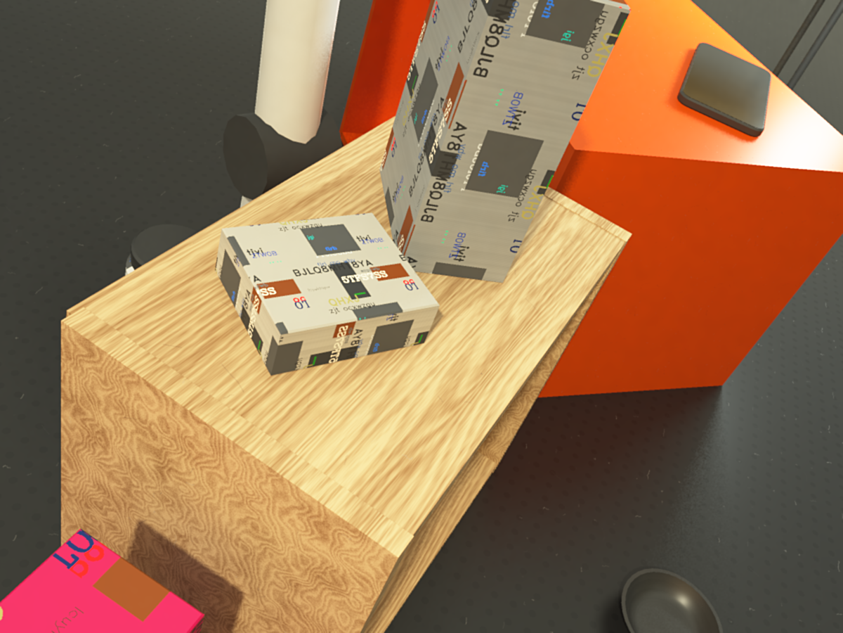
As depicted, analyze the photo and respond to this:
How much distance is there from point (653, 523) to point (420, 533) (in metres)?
0.220

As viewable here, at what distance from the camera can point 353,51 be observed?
1193mm

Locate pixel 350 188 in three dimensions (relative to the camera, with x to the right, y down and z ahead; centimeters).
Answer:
(-4.2, -7.5, 48.5)

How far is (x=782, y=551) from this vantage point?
0.726 m

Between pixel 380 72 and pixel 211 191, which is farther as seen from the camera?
pixel 380 72

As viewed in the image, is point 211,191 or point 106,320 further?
point 211,191

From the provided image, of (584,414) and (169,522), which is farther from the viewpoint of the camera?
(584,414)

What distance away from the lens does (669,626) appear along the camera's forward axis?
0.630 meters

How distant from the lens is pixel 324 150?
0.680 metres

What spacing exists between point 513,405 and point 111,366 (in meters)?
0.365

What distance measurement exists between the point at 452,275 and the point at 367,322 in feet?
0.311

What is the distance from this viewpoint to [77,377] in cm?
36.6

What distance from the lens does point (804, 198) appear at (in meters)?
0.685

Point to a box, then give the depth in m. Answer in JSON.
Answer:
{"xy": [322, 290], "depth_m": 0.371}

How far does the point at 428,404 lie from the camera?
0.377m

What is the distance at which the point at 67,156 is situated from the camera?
2.738 feet

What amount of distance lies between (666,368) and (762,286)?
12.0 cm

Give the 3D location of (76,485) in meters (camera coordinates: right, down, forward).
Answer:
(-0.176, 0.086, 0.419)
